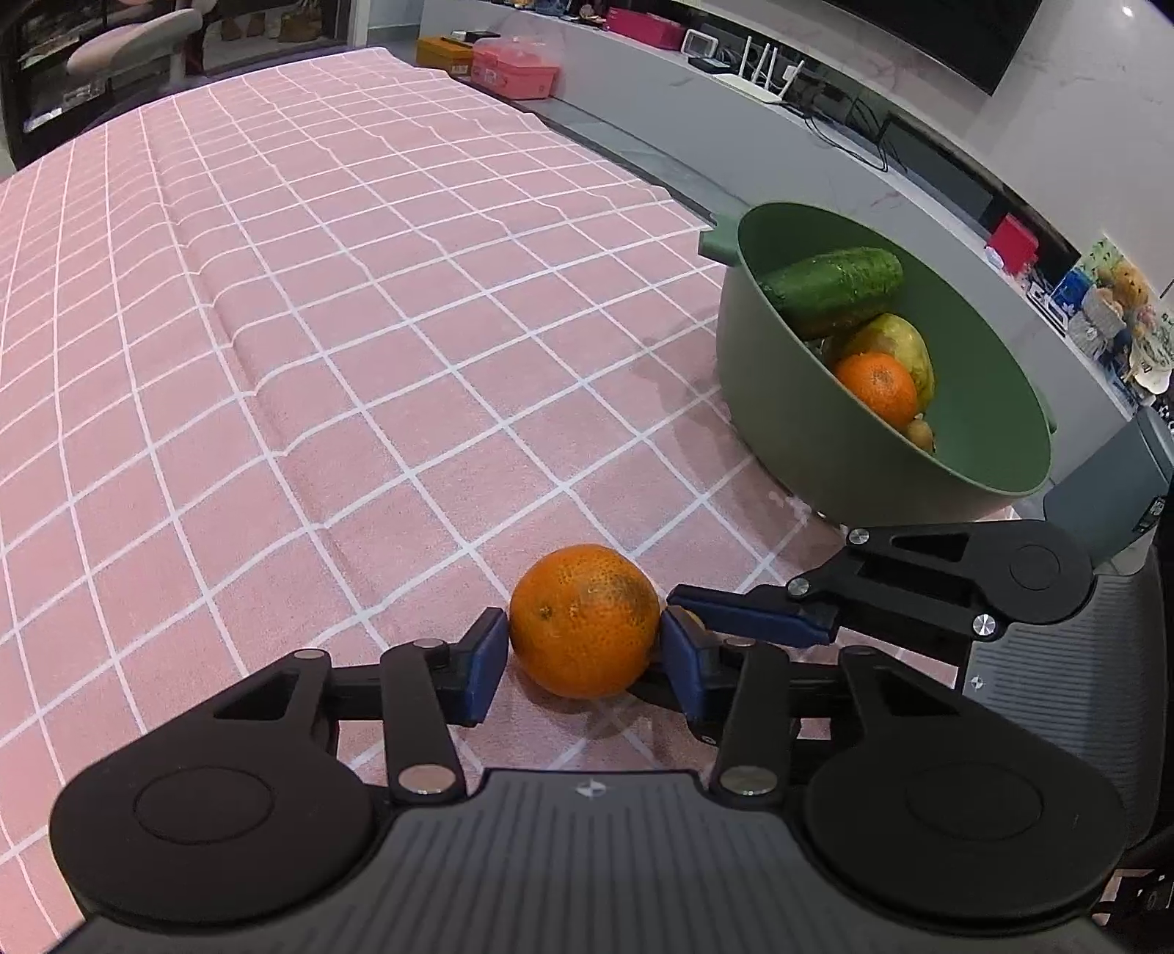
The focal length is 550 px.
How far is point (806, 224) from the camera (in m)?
0.265
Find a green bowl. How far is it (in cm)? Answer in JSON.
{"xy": [799, 410], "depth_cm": 19.6}
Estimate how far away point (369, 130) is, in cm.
36.5
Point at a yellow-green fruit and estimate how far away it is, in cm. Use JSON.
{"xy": [899, 340], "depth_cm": 24.8}
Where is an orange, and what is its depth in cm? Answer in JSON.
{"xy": [585, 621], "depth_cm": 13.8}
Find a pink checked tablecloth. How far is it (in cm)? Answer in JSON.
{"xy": [293, 330], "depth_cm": 22.7}
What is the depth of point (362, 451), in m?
0.203
